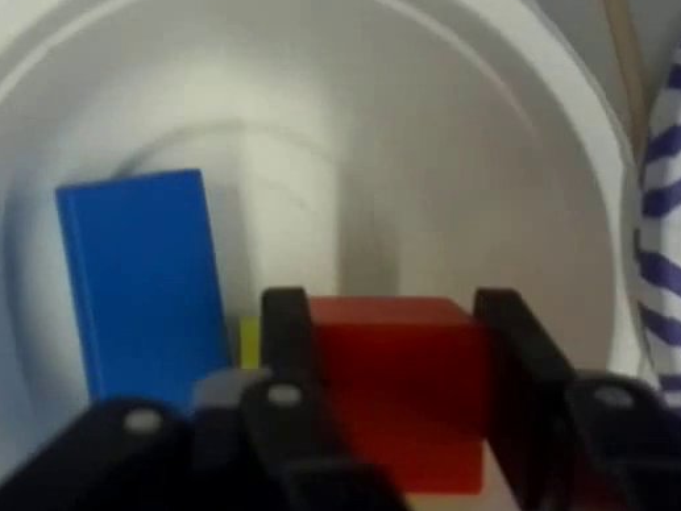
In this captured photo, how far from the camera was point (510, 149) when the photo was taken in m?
0.21

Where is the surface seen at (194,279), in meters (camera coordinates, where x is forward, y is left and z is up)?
(0.218, 0.034, -0.006)

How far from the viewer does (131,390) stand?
21.4 cm

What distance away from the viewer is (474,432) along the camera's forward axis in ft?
0.52

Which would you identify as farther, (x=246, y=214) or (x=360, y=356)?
(x=246, y=214)

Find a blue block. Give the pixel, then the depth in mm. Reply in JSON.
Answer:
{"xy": [142, 282], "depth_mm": 214}

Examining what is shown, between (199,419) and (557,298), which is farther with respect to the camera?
(557,298)

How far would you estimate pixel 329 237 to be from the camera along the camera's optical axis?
24.9 centimetres

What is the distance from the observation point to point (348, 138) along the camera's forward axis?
9.54 inches

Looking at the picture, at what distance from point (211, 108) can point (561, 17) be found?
0.318ft

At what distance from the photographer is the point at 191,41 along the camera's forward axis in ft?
0.69

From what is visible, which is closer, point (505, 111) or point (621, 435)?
point (621, 435)

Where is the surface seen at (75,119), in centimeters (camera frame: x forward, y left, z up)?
(21.9, 6.2, 3.2)

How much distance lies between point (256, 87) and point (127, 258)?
0.176 feet

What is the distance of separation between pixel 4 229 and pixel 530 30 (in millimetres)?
126

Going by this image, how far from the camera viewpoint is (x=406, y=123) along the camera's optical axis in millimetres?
229

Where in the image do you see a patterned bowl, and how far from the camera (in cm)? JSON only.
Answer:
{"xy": [679, 202], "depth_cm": 20.3}

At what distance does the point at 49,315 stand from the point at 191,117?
0.06 metres

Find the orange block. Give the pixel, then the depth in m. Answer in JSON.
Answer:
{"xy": [402, 397], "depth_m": 0.158}

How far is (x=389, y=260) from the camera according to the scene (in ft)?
0.82
